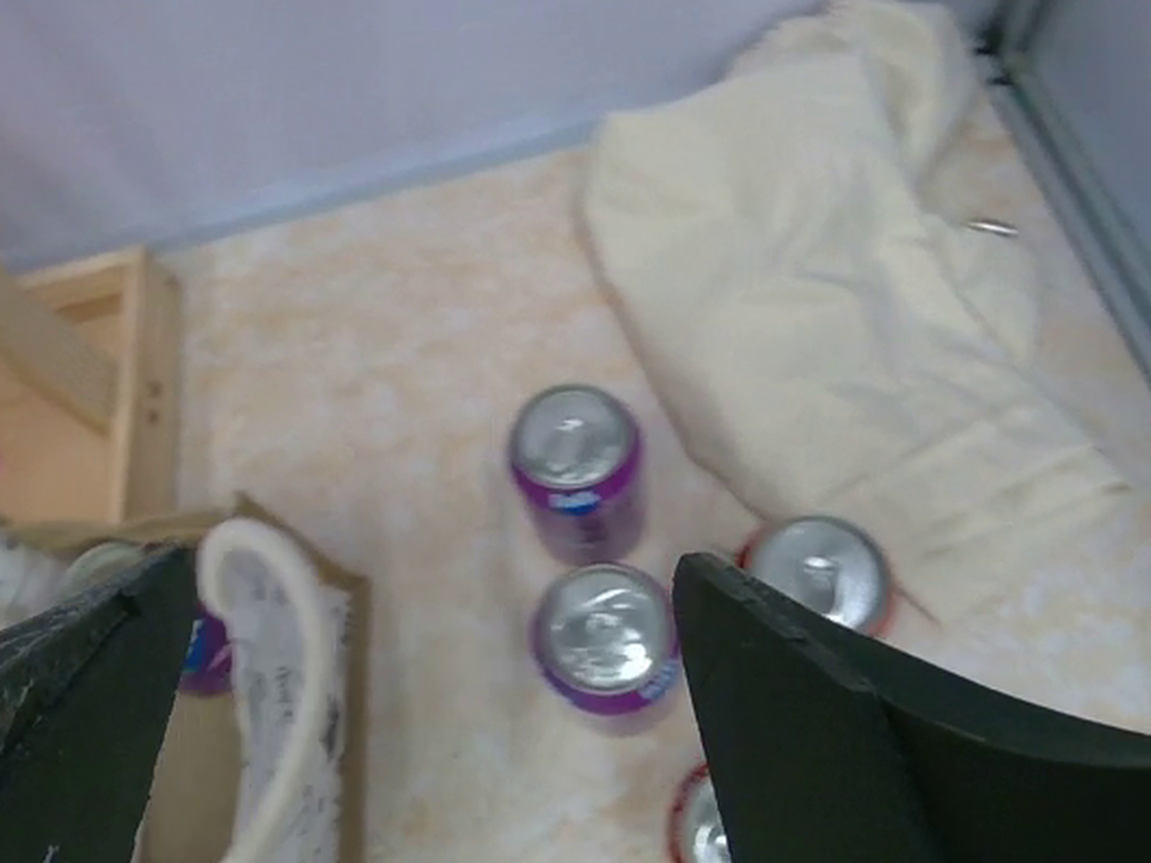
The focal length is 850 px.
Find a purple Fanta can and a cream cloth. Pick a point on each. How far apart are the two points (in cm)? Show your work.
Purple Fanta can: at (575, 441), depth ≈ 38.8 cm
Cream cloth: at (835, 339), depth ≈ 45.2 cm
Offset across the image ≈ 15.9 cm
Depth offset = 45.2 - 38.8 = 6.4 cm
Distance = √(offset across the image² + depth offset²) = √(15.9² + 6.4²) = 17.1 cm
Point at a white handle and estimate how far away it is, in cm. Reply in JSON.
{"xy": [237, 534], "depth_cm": 30.6}
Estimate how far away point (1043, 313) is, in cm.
47.5
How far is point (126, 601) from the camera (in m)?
0.118
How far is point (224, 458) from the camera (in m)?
0.564
